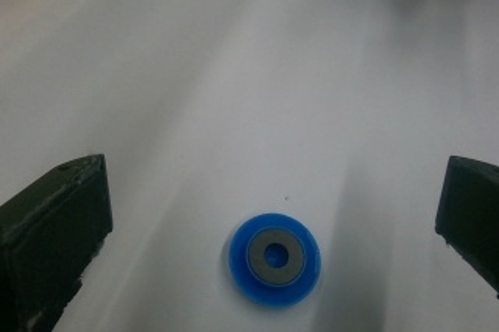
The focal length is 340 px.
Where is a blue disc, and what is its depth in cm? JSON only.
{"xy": [273, 250], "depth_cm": 11.1}
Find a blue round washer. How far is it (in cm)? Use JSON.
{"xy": [272, 295], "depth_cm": 10.3}
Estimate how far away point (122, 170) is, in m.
0.131
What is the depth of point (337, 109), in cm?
15.5
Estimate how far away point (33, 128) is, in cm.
13.9
